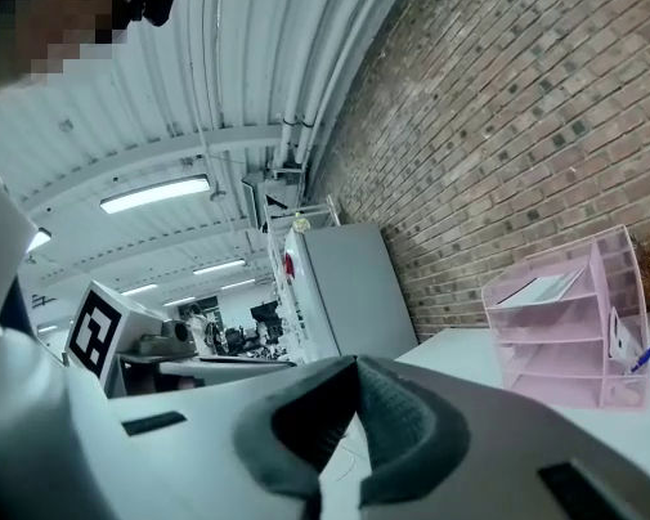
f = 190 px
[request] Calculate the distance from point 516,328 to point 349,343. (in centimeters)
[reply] Estimated: 76.2 centimeters.
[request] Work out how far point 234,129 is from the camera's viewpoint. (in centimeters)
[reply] The camera is 159.9 centimeters from point 234,129.
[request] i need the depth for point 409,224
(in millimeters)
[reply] It's 985 millimeters away.
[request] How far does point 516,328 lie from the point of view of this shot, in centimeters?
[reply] 25.4 centimeters, roughly.
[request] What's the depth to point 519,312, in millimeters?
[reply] Depth: 246 millimeters.
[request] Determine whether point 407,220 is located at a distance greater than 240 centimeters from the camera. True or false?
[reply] false
